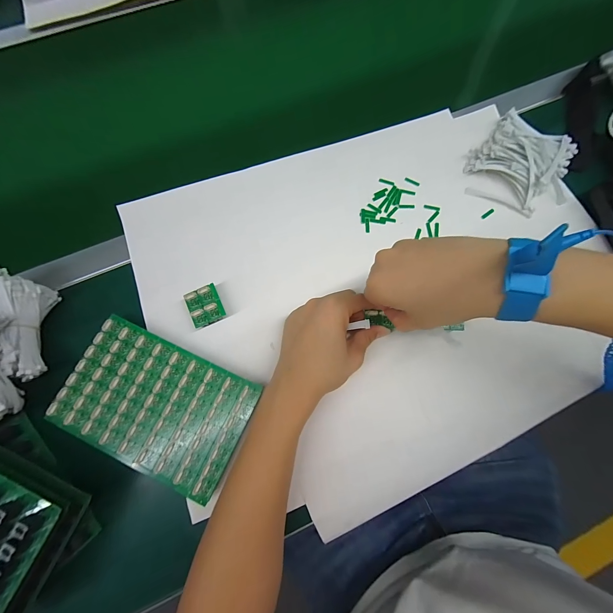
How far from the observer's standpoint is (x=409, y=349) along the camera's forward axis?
0.319 metres

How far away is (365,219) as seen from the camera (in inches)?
14.48

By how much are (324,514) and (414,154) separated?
45.5cm

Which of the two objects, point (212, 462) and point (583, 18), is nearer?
point (212, 462)

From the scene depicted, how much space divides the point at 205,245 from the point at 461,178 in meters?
0.360

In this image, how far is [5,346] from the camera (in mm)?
280

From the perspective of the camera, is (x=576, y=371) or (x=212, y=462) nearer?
(x=212, y=462)

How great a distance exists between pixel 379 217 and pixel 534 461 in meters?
0.438

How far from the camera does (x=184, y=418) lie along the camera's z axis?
291 millimetres

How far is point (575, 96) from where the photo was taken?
42.3 cm

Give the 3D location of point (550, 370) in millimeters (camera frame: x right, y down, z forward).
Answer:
(276, 72, 319)

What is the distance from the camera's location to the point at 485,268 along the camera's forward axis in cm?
18.7

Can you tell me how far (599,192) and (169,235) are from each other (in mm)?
558

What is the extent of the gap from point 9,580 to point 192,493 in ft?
0.433

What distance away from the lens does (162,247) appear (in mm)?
361

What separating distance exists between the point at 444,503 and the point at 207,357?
413 mm

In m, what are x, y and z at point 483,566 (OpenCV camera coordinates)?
(0.188, 0.275, 0.299)

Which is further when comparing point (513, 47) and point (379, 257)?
point (513, 47)

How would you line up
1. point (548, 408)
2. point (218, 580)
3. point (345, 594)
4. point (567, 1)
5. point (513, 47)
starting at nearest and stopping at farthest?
point (218, 580)
point (548, 408)
point (345, 594)
point (567, 1)
point (513, 47)

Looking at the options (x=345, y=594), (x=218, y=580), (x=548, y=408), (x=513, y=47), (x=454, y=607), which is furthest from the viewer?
(x=513, y=47)

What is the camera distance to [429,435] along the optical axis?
30.3cm

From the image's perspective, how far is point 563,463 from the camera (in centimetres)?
97.9

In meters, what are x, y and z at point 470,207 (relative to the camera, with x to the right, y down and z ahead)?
(0.219, -0.132, 0.376)
